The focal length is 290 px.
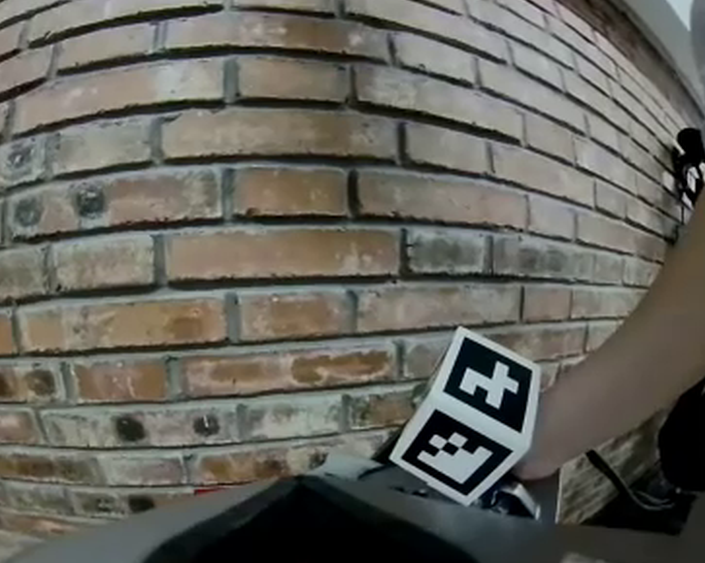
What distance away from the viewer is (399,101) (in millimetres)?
310

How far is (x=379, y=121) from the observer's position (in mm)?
303

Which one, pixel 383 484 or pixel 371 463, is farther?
pixel 371 463

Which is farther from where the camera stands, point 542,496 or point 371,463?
point 371,463

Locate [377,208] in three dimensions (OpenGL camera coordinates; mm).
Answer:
(26, 74, -307)

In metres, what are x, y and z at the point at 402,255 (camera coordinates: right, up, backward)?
(0.053, 0.028, -0.319)

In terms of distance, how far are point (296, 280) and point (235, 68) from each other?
22.2cm

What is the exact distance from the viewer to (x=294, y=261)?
28.0 centimetres

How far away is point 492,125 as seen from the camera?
0.353 m

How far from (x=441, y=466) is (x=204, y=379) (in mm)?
227

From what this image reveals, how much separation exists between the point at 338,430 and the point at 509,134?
0.425 metres

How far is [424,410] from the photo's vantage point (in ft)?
0.517

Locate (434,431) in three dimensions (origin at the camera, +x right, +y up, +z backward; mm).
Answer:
(51, -86, -158)

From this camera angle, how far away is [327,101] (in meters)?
0.284

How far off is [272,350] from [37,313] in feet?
0.834

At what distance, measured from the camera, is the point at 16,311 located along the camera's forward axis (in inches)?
7.13

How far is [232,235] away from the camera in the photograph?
26.0 centimetres

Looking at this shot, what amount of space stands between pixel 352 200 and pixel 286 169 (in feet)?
0.232

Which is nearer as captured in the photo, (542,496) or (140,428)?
(542,496)

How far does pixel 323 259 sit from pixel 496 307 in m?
0.231

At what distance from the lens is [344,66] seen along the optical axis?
0.289 m
